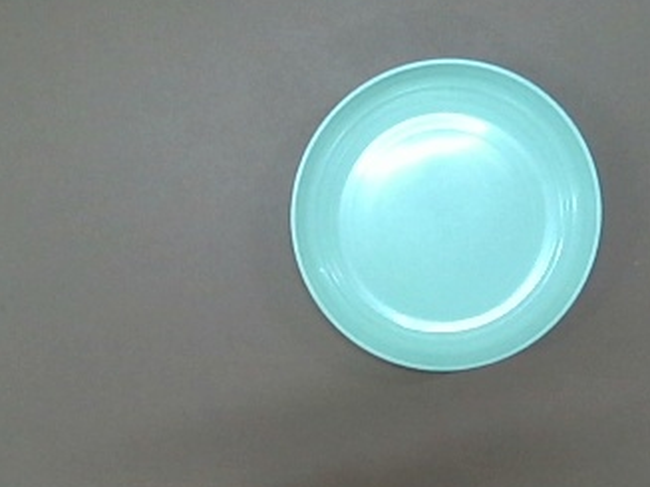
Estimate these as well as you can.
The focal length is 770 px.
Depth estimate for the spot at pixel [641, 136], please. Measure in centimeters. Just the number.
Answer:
51.1
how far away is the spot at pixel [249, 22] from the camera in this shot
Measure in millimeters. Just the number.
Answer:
523
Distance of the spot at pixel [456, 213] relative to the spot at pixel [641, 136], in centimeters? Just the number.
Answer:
13.2
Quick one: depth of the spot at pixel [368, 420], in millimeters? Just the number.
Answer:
524
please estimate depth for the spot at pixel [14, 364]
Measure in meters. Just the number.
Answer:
0.536
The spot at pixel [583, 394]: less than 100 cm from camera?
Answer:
yes
